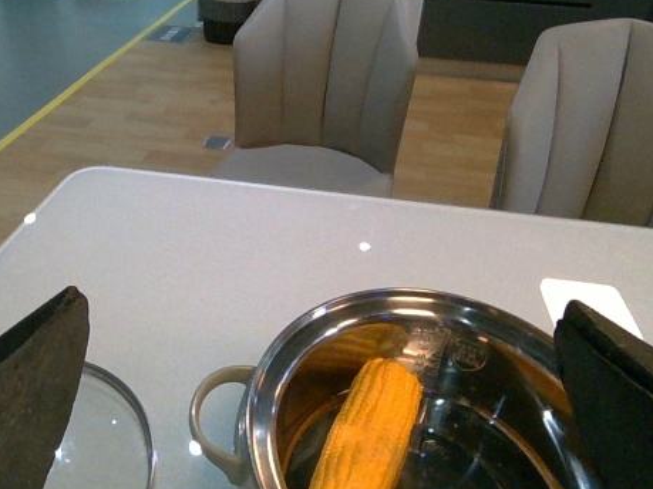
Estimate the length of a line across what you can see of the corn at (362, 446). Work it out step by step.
True size ≈ 5.2 cm
Edges: (327, 434), (404, 461)
Size in the image = √((404 − 327)² + (461 − 434)²) = 82 px
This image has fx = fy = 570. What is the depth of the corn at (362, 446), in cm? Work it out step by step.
Distance from the camera = focal length × true size ÷ size in the image = 570 × 5.2 ÷ 82 = 36.1 cm
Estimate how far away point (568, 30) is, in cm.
104.5
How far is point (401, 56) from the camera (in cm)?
129.8
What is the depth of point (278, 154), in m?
1.544
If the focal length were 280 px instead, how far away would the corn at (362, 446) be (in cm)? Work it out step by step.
Distance from the camera = focal length × true size ÷ size in the image = 280 × 5.2 ÷ 82 = 17.8 cm
